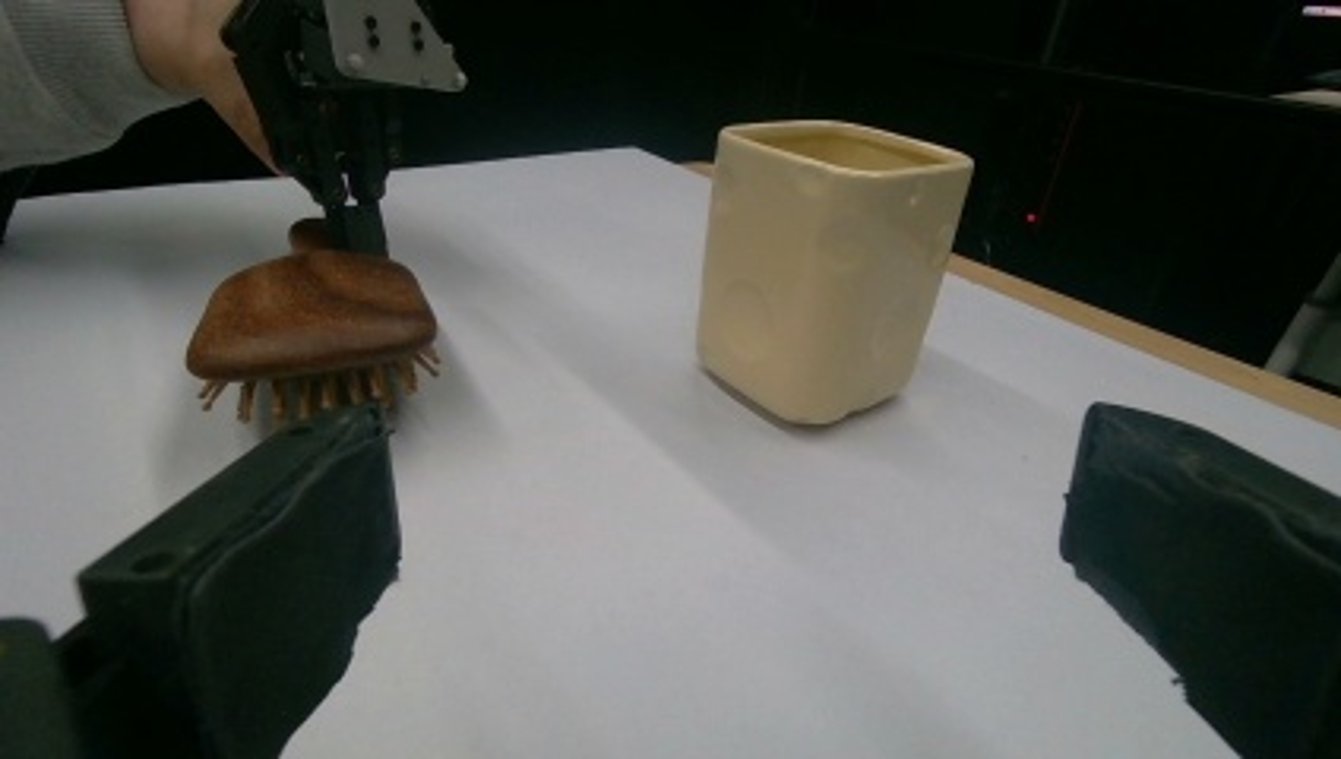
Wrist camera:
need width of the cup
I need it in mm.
around 96 mm
